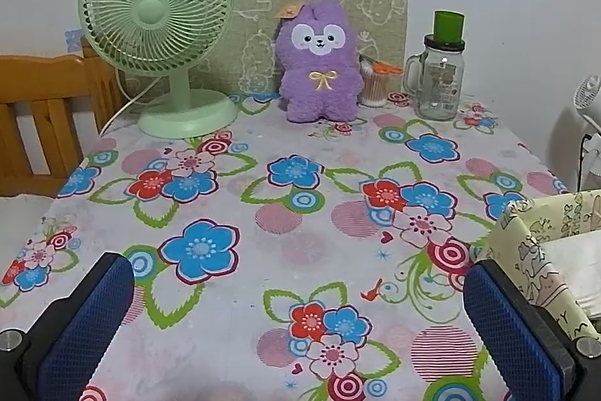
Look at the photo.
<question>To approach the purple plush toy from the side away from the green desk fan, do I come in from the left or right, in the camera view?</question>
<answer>right</answer>
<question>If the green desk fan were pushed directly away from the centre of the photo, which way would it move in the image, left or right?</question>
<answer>left</answer>
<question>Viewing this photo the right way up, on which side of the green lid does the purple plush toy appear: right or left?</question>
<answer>left</answer>
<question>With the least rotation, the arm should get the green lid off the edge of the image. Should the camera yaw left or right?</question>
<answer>left</answer>
